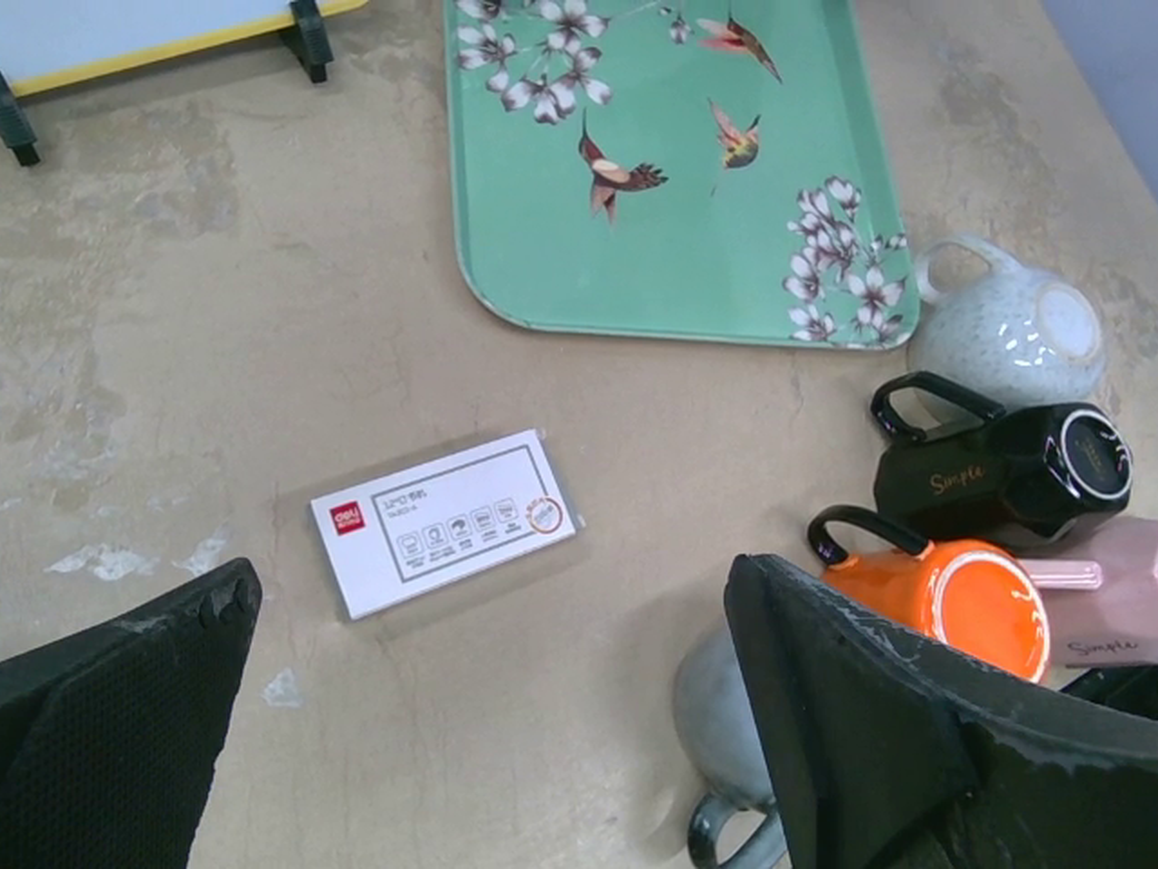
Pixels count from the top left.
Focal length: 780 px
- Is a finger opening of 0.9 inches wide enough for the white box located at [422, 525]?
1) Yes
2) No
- 2) No
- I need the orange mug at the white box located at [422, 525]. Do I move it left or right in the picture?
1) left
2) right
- 1) left
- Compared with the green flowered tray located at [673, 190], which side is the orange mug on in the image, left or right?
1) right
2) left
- 1) right
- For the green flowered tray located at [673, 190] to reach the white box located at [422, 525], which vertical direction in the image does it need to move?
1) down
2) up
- 1) down
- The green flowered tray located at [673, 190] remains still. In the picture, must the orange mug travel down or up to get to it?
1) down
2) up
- 2) up
